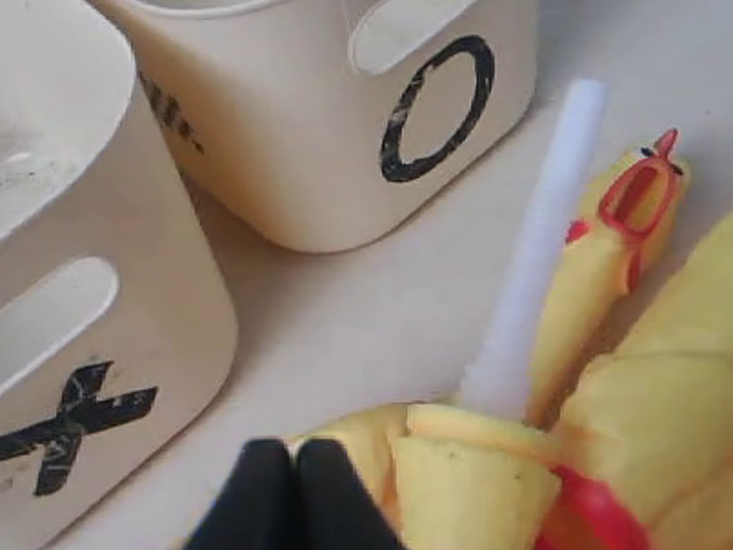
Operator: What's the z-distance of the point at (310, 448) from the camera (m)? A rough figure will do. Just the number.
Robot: 0.11
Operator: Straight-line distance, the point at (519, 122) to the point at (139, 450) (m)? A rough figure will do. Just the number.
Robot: 0.23
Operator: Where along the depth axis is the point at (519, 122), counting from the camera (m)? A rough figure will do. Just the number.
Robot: 0.42
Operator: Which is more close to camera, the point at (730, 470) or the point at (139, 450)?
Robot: point at (730, 470)
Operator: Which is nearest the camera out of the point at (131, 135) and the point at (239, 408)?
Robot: point at (131, 135)
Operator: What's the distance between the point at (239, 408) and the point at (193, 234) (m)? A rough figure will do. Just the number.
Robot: 0.08
